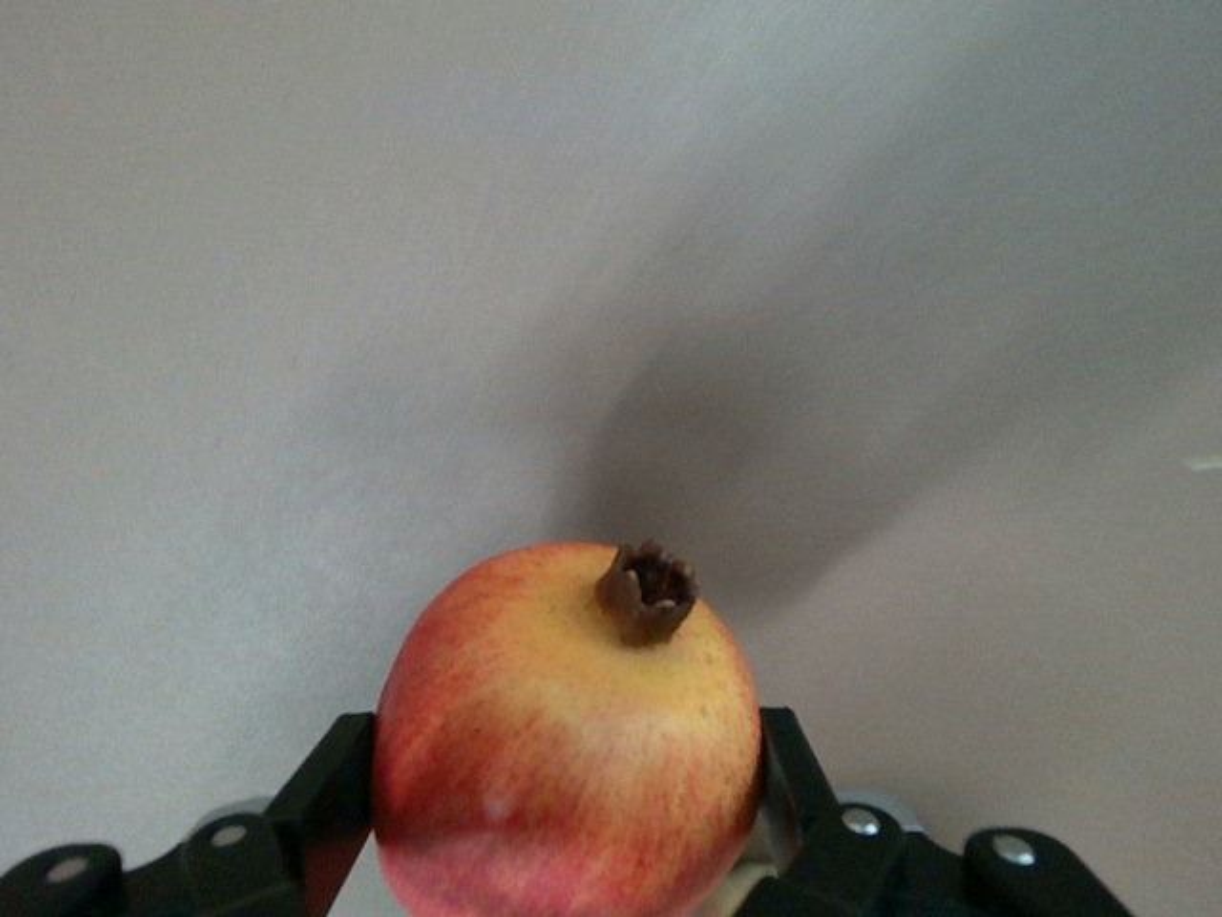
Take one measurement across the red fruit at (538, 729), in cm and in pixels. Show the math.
Physical size ≈ 7.2 cm
Opposite edges: (377, 729), (758, 729)
Apparent size = 758 - 377 = 381 px
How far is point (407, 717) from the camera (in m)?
0.13
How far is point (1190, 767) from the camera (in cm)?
22.2
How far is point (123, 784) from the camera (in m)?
0.25
